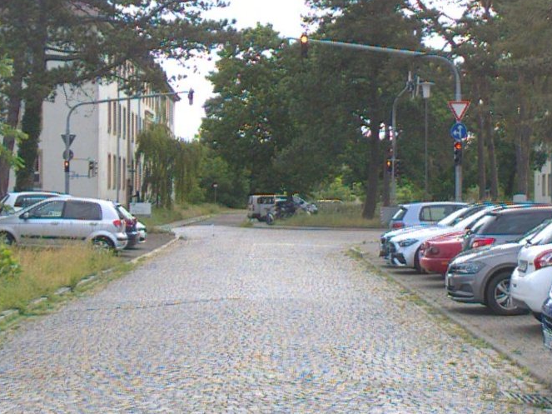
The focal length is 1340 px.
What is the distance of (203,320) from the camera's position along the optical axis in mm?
17099

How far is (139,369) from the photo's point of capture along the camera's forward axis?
12371mm

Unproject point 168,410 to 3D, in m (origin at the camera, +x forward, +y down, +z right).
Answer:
(9.89, 1.42, -0.78)

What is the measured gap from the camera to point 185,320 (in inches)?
674

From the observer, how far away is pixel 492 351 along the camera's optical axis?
48.4 ft

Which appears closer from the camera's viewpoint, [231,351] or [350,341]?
[231,351]

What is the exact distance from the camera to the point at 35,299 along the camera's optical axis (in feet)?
66.1

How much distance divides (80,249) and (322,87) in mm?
46229

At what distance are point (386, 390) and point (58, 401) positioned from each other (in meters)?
2.74

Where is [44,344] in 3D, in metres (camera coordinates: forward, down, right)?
(14.76, 1.42, -2.52)

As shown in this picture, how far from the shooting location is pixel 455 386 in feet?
38.4

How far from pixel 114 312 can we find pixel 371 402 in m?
8.64

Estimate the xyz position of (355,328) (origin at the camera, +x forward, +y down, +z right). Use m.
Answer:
(16.42, 1.42, 0.97)

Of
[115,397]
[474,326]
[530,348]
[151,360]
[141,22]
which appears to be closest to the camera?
[115,397]

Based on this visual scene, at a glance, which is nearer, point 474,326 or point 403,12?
point 474,326

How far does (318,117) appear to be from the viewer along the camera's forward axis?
77.4 meters

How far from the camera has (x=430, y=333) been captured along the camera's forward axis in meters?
16.5

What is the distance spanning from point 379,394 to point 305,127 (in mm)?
67959

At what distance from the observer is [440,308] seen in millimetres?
20275

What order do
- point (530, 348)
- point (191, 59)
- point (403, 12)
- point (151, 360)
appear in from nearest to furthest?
point (151, 360) → point (530, 348) → point (191, 59) → point (403, 12)

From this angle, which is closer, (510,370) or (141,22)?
(510,370)

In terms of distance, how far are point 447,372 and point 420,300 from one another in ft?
31.7

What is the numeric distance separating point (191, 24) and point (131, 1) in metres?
3.90
